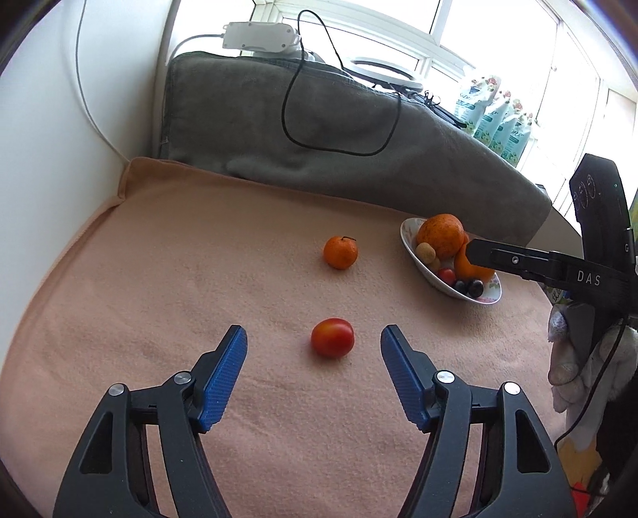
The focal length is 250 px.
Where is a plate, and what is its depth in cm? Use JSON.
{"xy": [410, 227], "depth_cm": 33.6}
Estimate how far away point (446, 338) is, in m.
0.225
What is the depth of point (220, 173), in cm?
32.8
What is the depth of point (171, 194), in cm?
28.3
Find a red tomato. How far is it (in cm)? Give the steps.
Location: (333, 335)
Edge pixels: (310, 337), (354, 337)
Apparent size = 354 - 310 = 44 px
Real size ≈ 3.3 cm
Depth = focal length × real size / apparent size = 250 × 3.3 / 44 = 18.8 cm
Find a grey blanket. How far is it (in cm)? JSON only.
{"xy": [222, 105], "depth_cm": 26.9}
